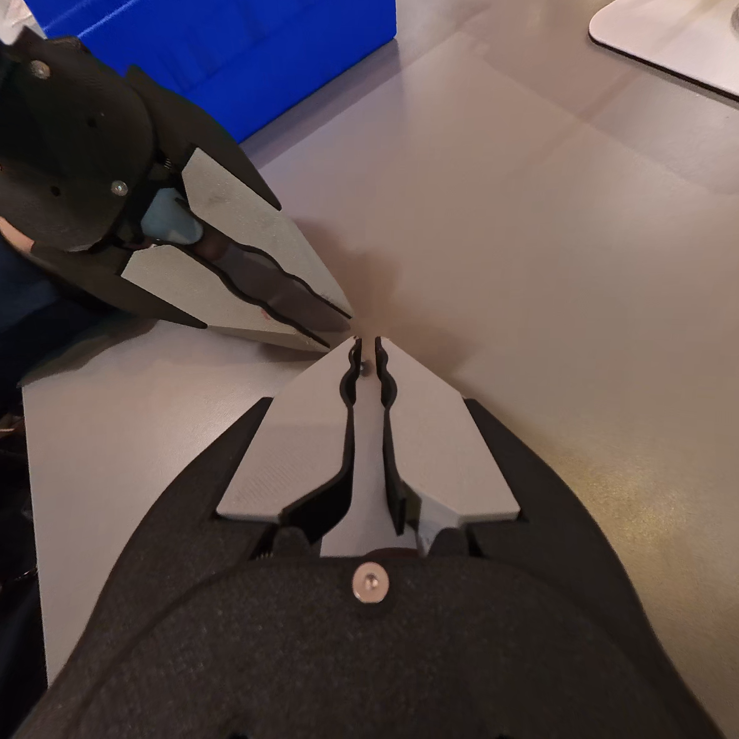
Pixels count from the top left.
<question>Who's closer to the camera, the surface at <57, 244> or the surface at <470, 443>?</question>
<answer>The surface at <470, 443></answer>
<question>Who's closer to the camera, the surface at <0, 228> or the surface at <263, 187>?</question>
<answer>The surface at <263, 187></answer>
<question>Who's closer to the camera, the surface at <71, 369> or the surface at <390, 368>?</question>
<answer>The surface at <390, 368></answer>
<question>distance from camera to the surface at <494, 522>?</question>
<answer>Approx. 6.3 centimeters</answer>
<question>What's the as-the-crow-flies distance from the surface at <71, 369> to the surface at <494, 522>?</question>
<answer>Approx. 30.8 centimeters</answer>
